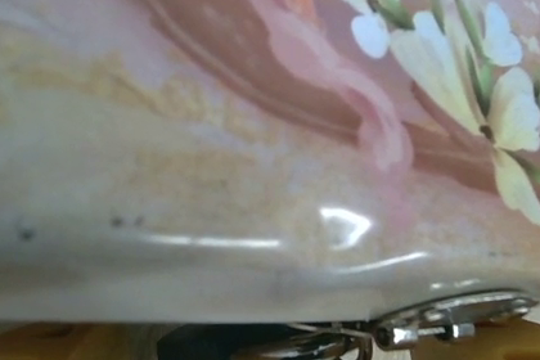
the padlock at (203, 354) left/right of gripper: Left.
